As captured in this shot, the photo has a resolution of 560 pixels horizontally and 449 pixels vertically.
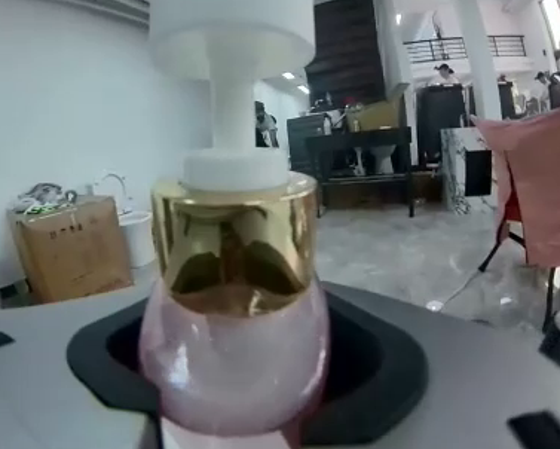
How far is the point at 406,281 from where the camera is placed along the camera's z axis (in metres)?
1.287

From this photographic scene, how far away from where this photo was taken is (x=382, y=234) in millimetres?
1900

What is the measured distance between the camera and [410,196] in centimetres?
213.7

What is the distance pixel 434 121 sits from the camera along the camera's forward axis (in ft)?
7.475

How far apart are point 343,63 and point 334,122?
1252 millimetres

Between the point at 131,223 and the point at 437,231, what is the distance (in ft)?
8.171

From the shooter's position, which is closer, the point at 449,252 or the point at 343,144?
the point at 449,252

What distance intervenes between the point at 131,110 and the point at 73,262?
1.838 meters

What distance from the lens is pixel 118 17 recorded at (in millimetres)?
1439

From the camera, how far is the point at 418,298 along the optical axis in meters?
1.140

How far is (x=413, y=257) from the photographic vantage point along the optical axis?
59.05 inches

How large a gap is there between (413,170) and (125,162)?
11.002 ft

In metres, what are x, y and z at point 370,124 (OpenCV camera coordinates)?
(1.076, -1.105, 2.347)

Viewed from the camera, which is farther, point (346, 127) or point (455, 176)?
point (346, 127)

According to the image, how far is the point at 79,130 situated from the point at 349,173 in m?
2.946

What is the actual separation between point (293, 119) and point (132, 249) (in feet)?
7.794

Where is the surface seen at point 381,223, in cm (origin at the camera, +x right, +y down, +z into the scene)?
(96.0, 1.8, 210.7)

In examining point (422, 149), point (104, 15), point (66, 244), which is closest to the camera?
point (66, 244)

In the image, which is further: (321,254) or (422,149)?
(422,149)

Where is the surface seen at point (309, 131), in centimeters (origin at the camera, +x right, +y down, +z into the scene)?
(39.7, -115.3, 266.3)

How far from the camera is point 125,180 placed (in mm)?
1779

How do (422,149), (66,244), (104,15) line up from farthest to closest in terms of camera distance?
(422,149) → (104,15) → (66,244)

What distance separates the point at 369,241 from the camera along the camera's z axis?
5.934ft
